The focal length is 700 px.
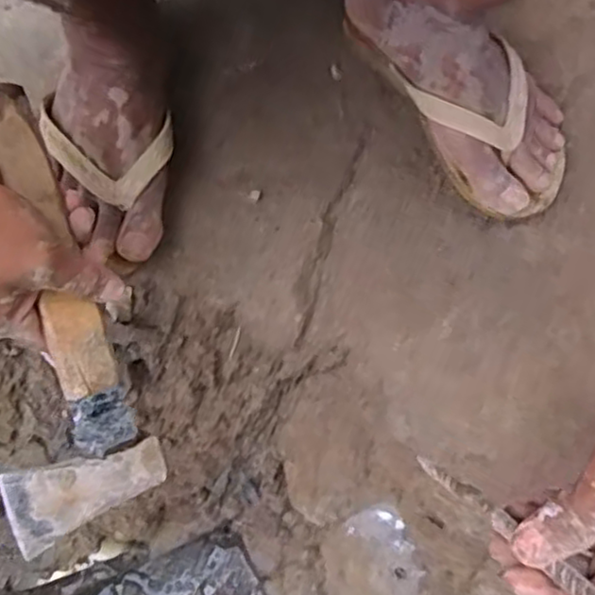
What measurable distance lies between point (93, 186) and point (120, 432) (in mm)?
176

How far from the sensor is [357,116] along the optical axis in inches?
22.76

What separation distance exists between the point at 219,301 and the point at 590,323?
276 mm

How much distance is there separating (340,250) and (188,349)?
5.68 inches

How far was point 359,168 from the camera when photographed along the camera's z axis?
57.2 centimetres

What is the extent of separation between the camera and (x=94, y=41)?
0.453 meters

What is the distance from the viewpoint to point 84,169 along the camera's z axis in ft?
1.600

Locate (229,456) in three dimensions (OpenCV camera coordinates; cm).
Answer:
(-6.0, 13.8, 61.2)

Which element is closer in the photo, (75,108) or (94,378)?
(94,378)

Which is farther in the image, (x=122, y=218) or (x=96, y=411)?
(x=122, y=218)

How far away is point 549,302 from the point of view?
0.549 meters

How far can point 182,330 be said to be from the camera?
0.548 meters

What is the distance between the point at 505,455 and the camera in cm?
51.5

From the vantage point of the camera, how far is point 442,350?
1.741ft

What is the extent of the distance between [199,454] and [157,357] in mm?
100

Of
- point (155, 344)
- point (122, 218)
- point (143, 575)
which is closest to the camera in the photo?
point (122, 218)

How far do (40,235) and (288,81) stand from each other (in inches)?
11.63

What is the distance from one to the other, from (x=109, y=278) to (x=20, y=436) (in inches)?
8.06

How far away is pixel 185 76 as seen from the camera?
56.5 cm

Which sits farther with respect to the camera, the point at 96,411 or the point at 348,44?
the point at 348,44

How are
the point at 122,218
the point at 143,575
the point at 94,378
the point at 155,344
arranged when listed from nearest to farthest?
the point at 94,378 < the point at 122,218 < the point at 155,344 < the point at 143,575

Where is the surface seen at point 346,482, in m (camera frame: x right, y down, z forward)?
(0.037, 0.147, 0.574)

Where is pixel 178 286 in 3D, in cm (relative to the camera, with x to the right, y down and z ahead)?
(-9.1, -0.8, 52.5)
